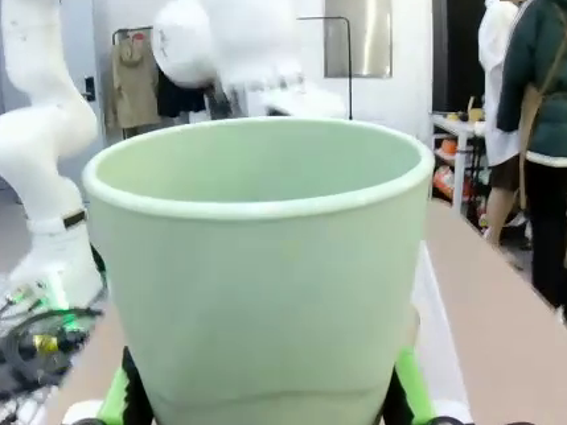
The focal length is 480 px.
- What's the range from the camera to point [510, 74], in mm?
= 1693
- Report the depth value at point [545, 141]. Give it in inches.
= 64.2
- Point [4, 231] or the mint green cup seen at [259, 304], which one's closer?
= mint green cup seen at [259, 304]
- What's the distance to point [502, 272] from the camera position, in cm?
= 66.2
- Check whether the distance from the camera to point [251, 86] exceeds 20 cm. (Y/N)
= Y
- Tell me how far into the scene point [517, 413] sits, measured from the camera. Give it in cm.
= 39.0
